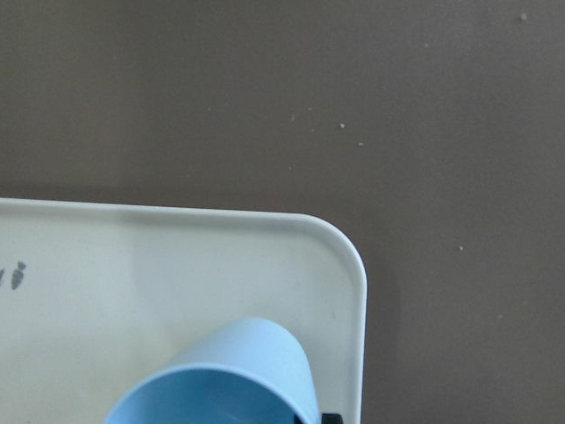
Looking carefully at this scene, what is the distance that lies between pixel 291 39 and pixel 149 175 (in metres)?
0.102

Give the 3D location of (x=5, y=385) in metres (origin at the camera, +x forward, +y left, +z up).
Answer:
(0.242, 0.163, -0.102)

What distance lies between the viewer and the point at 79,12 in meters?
0.222

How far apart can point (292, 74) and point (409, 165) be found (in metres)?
0.073

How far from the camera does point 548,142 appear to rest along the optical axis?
19.1 centimetres

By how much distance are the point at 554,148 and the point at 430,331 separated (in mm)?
104

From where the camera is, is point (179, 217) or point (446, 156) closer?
point (446, 156)

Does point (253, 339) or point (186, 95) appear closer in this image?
point (253, 339)

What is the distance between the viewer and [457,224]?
199 mm

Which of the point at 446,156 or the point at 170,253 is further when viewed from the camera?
the point at 170,253

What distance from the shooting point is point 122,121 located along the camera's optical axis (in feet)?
0.728

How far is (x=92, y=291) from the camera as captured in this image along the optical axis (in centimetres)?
23.0

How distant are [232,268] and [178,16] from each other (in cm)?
13.4

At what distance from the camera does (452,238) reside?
0.200m

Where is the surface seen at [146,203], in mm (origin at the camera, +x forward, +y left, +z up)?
(222, 73, 4)

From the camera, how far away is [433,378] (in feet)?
0.672

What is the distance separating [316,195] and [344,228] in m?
0.022

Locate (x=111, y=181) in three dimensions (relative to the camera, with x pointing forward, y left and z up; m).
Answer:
(0.225, 0.093, 0.017)

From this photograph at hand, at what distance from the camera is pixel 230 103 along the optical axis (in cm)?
21.2

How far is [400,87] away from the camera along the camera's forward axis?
0.199 metres
